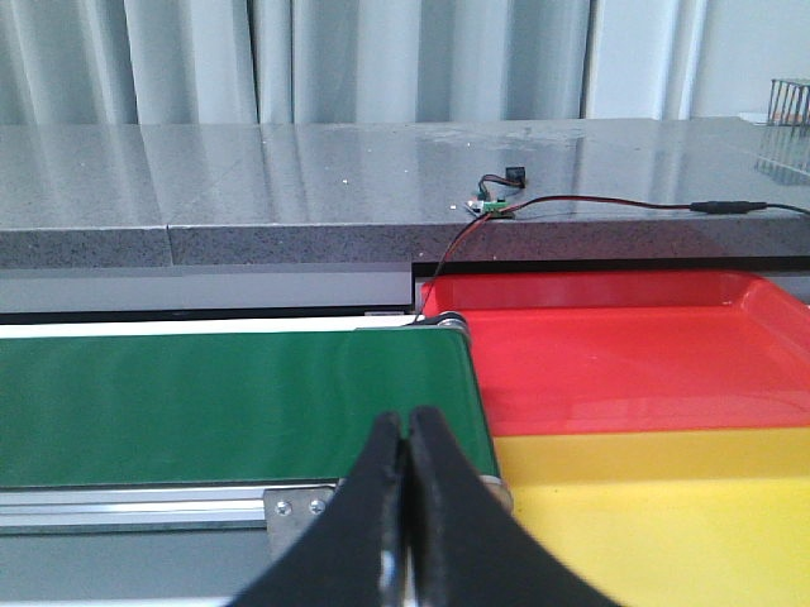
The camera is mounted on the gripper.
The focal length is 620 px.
Say the move that gets the fingers lined up with the yellow tray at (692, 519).
Options: 0.162 m to the right, 0.177 m down | 0.162 m to the left, 0.177 m up | 0.162 m to the left, 0.177 m down | 0.162 m to the right, 0.177 m up
Answer: 0.162 m to the right, 0.177 m down
Operator question: is the green conveyor belt on the right of the gripper?
Options: Yes | No
Answer: No
Would the yellow tray remain out ahead of the end effector after it moves 0.1 m forward?
Options: Yes | No
Answer: Yes
